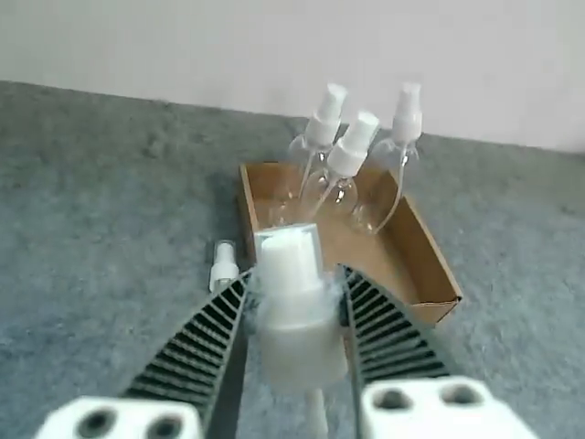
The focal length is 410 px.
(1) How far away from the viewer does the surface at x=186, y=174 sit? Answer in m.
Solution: 0.384 meters
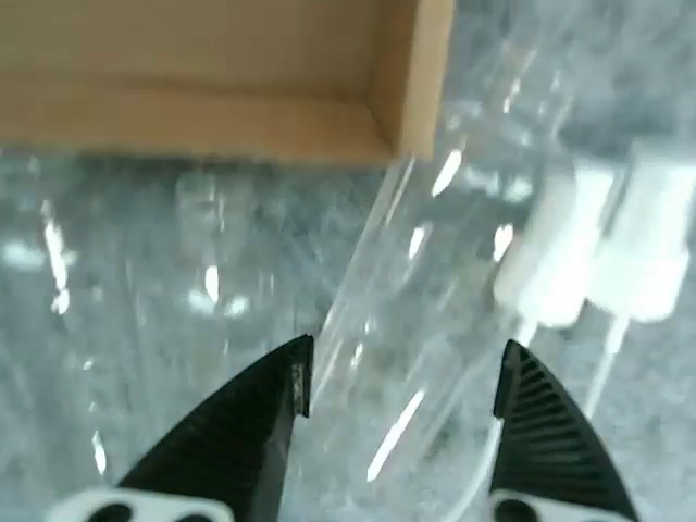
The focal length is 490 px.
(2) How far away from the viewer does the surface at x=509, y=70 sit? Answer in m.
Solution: 0.116 meters
